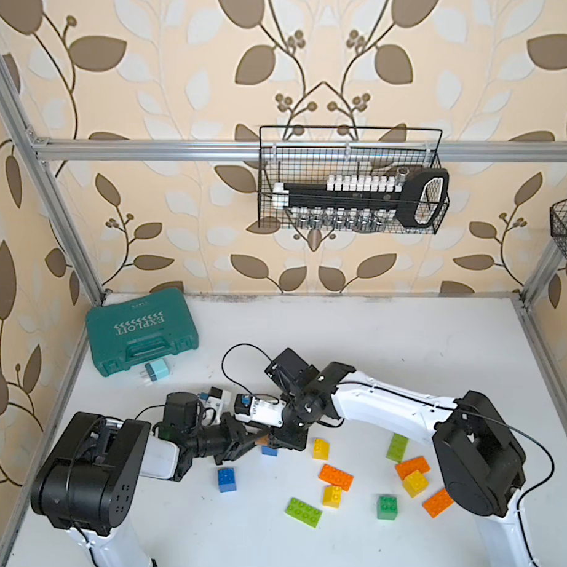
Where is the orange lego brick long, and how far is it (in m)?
(329, 473), 0.907 m
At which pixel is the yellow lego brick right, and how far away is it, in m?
(417, 483), 0.864 m
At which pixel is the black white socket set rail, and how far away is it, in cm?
(417, 197), 84.8 cm
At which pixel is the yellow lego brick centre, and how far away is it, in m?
(331, 498), 0.862 m
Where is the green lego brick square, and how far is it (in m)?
(388, 504), 0.840 m
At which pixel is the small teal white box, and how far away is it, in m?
(158, 369), 1.054 m
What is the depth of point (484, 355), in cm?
110.9
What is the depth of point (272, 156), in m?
0.927
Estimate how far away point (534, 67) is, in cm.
82.9
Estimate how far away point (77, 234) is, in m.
1.107
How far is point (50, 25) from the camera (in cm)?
78.4
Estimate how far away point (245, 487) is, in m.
0.908
